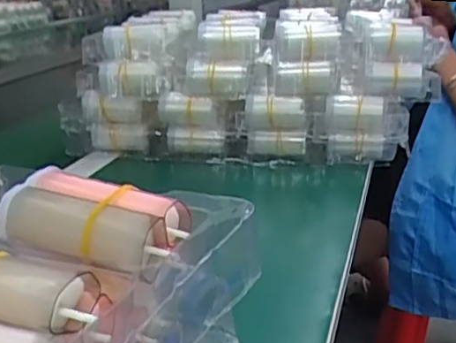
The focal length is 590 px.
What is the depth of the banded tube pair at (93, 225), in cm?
21.6
